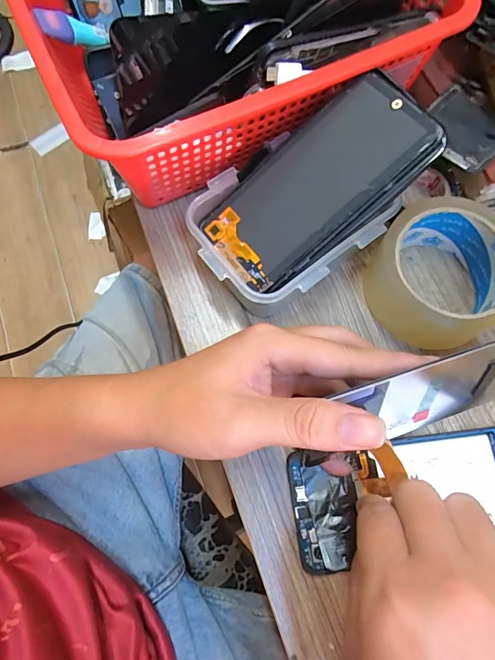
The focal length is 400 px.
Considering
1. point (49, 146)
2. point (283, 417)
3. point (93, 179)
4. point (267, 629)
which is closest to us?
point (283, 417)

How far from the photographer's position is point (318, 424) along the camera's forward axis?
181 mm

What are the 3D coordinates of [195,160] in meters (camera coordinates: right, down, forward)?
(-0.038, -0.122, 0.286)

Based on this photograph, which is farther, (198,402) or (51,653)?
(51,653)

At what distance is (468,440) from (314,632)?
0.158 m

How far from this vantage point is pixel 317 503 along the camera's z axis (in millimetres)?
257

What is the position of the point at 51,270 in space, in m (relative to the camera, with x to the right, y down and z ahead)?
(-0.574, -0.174, 1.158)

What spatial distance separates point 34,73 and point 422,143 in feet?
5.030

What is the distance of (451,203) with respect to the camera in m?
0.274

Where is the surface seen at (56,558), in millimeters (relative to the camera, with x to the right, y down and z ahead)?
(-149, 179, 310)

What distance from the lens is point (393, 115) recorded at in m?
0.253

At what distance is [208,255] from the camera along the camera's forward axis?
0.879 ft

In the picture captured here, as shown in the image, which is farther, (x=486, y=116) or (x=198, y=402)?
(x=486, y=116)

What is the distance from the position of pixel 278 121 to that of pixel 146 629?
1.376 feet

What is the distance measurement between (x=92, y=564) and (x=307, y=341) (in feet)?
0.920

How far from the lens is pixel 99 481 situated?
15.84 inches

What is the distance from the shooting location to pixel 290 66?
0.250 meters

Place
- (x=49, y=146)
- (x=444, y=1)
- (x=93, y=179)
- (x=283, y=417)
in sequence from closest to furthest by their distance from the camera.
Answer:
(x=283, y=417), (x=444, y=1), (x=93, y=179), (x=49, y=146)

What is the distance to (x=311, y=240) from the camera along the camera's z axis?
0.257 m

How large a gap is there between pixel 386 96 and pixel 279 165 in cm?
7.8

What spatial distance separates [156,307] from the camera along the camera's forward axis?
19.70 inches

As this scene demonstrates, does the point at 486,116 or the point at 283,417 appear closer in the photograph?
the point at 283,417

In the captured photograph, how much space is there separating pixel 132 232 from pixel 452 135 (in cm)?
72.1
